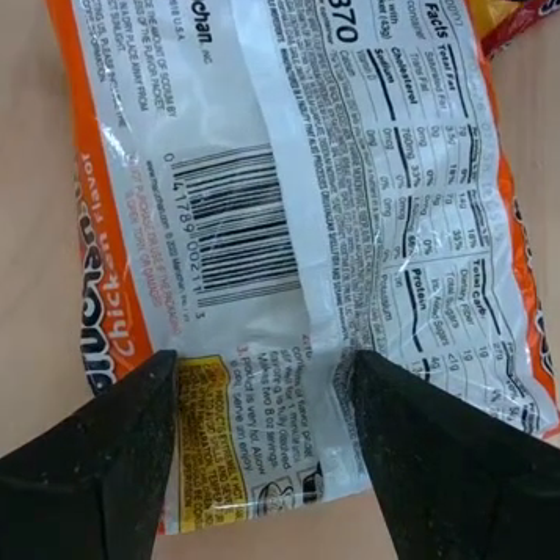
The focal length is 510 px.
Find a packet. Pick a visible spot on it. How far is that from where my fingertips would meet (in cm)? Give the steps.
Where the fingertips would meet: pixel (261, 372), depth ≈ 11.0 cm
Packet: pixel (301, 229), depth ≈ 10.4 cm
Forward = object depth − fingertip depth = 10.4 − 11.0 = -0.6 cm
Right of the fingertips ≈ 0.8 cm
Down from the fingertips ≈ -3.0 cm
Straight-line distance = √(forward² + right² + down²) = √((-0.6)² + 0.8² + (-3.0)²) = 3.2 cm
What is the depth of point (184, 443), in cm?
10.4
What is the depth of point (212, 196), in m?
0.105
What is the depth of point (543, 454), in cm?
6.3
